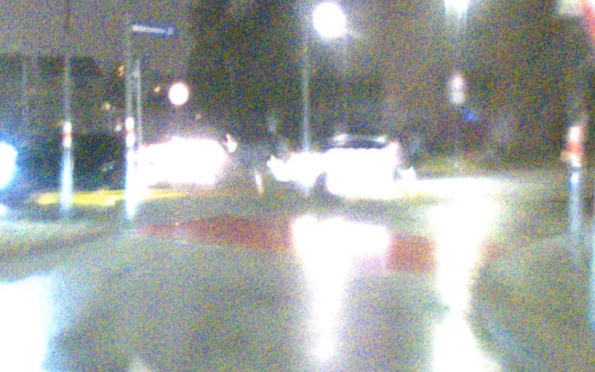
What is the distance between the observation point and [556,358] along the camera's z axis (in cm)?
772

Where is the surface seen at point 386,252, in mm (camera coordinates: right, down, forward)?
(2180, 1579, 29353)

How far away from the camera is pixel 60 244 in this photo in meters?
15.5

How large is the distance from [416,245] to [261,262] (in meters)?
15.9

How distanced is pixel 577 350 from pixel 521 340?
0.79 meters

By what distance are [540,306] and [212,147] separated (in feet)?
181

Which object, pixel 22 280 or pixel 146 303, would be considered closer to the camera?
pixel 146 303

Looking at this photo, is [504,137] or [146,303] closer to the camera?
[146,303]

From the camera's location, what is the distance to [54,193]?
27.3m

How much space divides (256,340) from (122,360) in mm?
1256

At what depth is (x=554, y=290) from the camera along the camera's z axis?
11.3m

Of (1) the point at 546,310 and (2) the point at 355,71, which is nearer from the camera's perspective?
(1) the point at 546,310

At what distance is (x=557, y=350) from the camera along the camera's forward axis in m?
8.15

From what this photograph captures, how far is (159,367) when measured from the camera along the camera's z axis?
7.66m

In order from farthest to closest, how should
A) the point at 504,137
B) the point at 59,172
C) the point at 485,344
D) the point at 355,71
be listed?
the point at 504,137
the point at 355,71
the point at 59,172
the point at 485,344

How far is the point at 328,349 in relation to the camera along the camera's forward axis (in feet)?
27.8

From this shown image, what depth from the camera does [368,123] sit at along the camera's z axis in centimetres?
2988

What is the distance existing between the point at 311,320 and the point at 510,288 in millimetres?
2634

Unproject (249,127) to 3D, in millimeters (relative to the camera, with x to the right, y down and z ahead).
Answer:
(-2700, -3116, 64646)

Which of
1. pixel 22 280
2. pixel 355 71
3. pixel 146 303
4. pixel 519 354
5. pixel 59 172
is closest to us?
pixel 519 354

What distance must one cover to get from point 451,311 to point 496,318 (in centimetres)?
74

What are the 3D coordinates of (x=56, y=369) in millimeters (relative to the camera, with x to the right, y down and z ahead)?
(-1596, 1165, 7580)

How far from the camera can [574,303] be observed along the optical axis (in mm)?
10258
